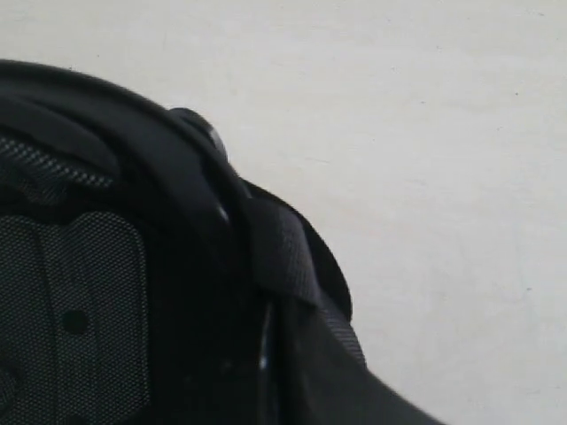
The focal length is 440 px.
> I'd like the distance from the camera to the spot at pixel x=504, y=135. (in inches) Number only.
11.8
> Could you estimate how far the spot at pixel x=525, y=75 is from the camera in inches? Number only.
12.3
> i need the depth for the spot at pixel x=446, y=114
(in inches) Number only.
11.8
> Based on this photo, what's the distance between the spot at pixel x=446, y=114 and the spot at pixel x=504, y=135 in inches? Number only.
1.6
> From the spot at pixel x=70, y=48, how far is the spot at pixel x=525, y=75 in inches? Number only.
12.5
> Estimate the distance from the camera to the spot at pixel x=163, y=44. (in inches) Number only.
12.0
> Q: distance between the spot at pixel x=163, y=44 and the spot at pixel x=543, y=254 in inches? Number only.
11.2
